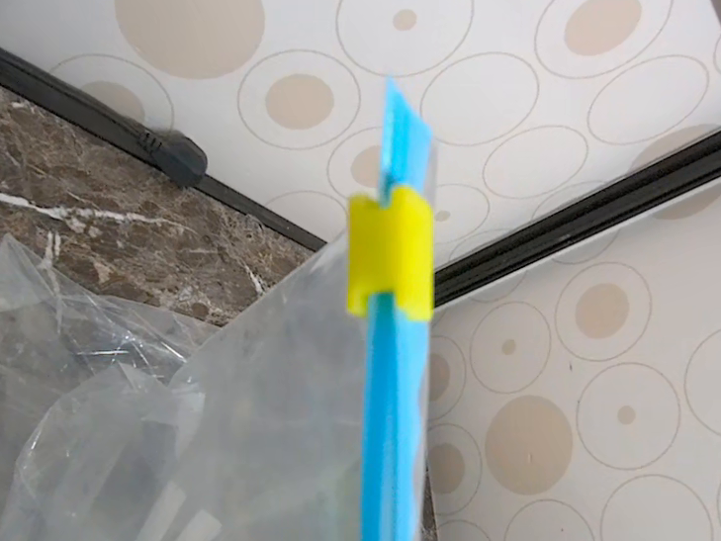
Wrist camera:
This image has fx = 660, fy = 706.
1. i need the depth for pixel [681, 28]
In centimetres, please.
It's about 57.7 cm away.
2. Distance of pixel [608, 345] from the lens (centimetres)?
Maybe 70.6 cm.
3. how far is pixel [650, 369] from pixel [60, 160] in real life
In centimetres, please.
Roughly 56.5 cm.
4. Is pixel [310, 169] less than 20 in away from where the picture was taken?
No
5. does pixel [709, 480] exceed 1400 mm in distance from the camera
No
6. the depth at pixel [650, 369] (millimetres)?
670 mm.
